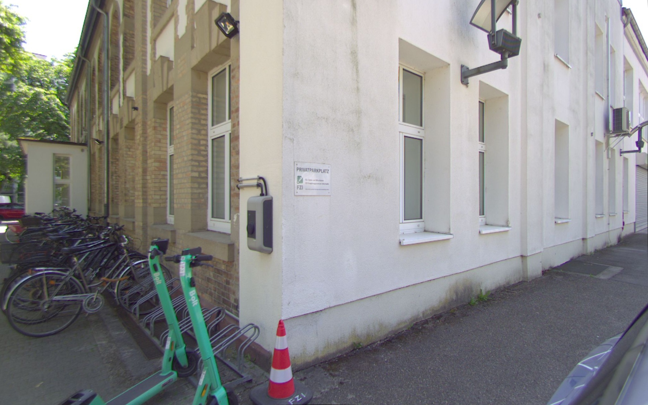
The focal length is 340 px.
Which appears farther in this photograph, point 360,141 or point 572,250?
point 572,250

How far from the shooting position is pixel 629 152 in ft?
46.9

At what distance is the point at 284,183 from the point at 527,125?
18.1 feet

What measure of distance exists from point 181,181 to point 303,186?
298cm

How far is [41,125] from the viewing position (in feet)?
85.1

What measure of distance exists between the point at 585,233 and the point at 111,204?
44.7 ft

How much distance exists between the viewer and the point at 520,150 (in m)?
6.15

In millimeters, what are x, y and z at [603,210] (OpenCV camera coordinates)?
(9211, 370, 10851)

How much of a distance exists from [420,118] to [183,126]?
355 centimetres

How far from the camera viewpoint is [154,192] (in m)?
6.44

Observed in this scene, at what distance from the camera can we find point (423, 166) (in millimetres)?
4863

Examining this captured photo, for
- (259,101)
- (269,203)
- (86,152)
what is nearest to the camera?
(269,203)

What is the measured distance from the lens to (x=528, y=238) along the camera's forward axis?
20.3ft

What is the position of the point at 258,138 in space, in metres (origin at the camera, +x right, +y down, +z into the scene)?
(-0.57, -0.54, 3.12)

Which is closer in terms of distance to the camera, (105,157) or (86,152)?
(105,157)

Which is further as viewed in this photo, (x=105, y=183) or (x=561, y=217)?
(x=105, y=183)

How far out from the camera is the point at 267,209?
2847 mm

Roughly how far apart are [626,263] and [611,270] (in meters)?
1.31

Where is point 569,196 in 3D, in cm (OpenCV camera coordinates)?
(619, -5, 829)

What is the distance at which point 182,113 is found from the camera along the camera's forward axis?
5.10 meters

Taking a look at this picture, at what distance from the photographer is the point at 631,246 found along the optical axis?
1116 centimetres

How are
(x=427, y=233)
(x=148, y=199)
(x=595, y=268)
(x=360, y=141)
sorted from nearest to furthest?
1. (x=360, y=141)
2. (x=427, y=233)
3. (x=148, y=199)
4. (x=595, y=268)

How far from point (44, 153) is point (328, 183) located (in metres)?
15.3
